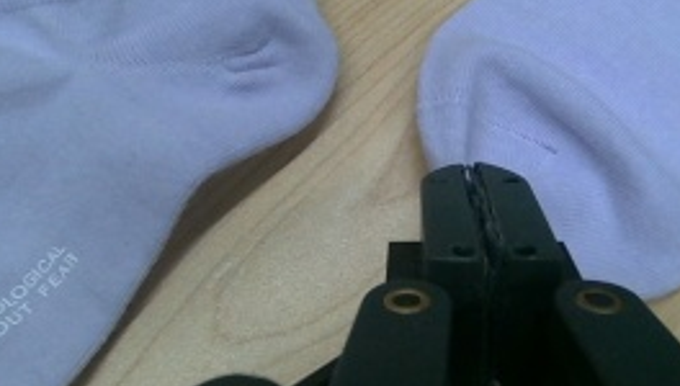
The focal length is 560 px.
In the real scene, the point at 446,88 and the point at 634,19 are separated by 0.053 metres, point to point.
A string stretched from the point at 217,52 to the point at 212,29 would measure 0.006 metres.
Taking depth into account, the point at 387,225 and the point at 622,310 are 0.063 metres apart.
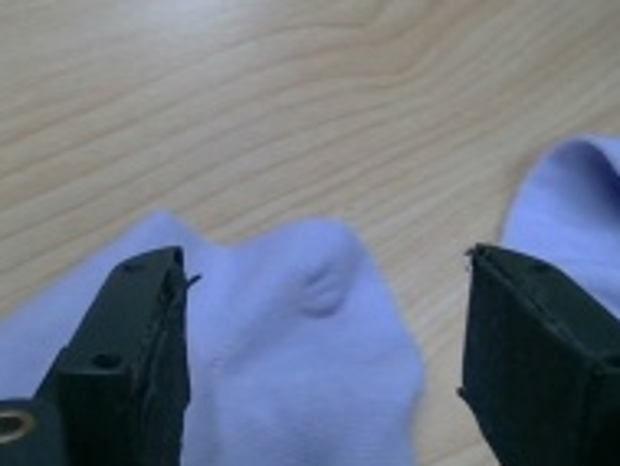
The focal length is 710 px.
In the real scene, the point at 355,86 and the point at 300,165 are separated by 0.040 metres, point to point.
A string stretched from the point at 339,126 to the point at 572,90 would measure 0.084 metres.
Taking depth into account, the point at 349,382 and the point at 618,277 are 0.084 metres apart.
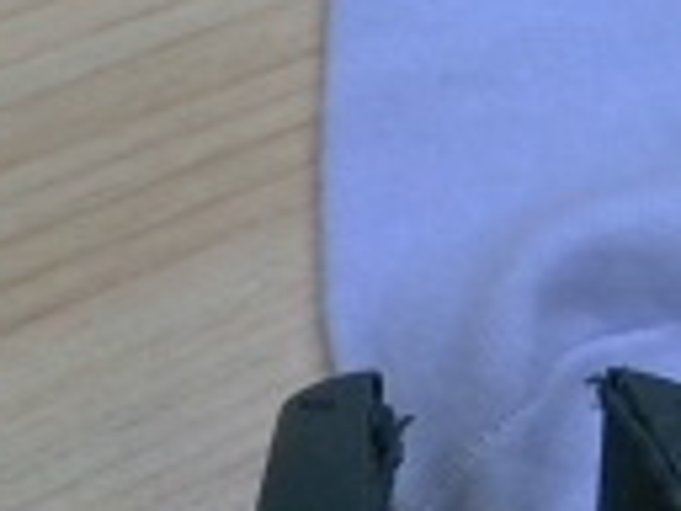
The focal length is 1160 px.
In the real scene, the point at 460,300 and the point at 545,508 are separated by 0.026 metres, point to point.
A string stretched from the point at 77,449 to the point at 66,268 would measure 0.023 metres.
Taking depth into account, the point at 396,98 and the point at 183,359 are 0.040 metres apart.
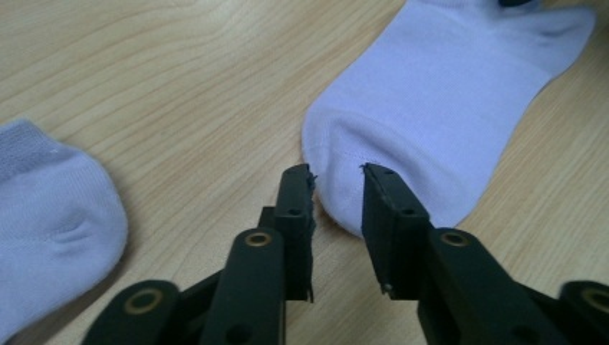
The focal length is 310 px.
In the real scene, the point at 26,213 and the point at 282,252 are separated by 0.100 metres, point to point.
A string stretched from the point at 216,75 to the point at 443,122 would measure 0.107 metres.
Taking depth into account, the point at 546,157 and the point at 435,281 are 0.120 metres apart.
